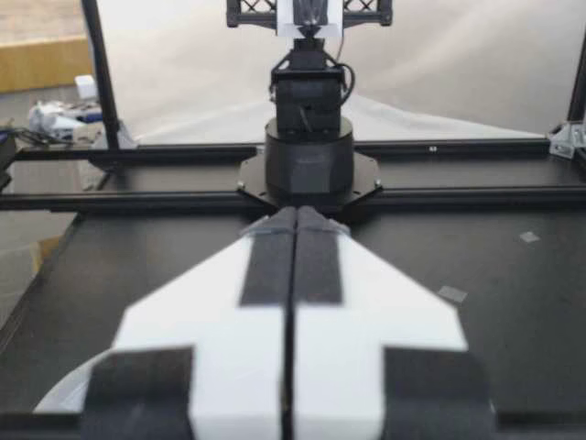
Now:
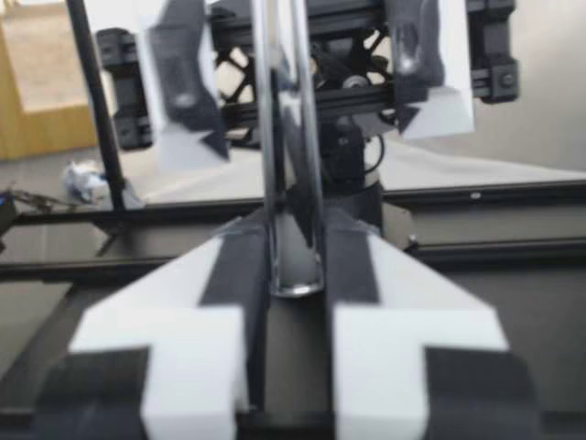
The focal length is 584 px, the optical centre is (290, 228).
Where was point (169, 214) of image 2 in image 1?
[160, 155]
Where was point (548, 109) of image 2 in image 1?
[500, 74]
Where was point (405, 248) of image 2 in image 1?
[371, 193]
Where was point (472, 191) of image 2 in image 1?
[430, 145]
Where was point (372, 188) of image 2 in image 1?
[345, 138]
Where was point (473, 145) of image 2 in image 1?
[434, 103]
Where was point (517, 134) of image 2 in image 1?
[473, 95]
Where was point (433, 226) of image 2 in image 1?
[395, 174]
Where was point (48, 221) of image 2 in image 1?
[47, 157]
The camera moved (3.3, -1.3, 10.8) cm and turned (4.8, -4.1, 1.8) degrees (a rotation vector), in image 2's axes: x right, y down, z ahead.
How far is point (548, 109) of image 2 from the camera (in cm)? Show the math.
Same point in image 1: (500, 74)
Lens distortion: small
With the camera's turn undone = (500, 74) rotated by (-4.8, 4.1, -1.8) degrees = (540, 115)
Disparity in x = 540 - 548 = -8 px, too small to triangulate
Depth: about 96.5 cm
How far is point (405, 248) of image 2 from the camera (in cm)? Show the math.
Same point in image 1: (371, 193)
Lens distortion: small
With the camera's turn undone = (371, 193) rotated by (-4.8, 4.1, -1.8) degrees = (414, 239)
Disparity in x = 414 - 405 = 9 px, too small to triangulate
Depth: about 68.7 cm
